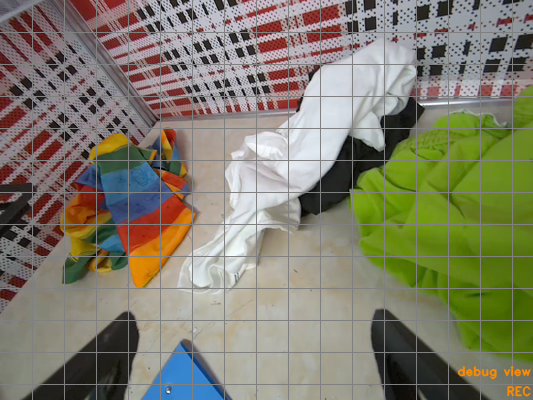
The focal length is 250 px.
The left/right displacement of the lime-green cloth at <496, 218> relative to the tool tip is 202 millimetres right.
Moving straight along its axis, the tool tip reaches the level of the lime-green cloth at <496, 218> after 111 millimetres.
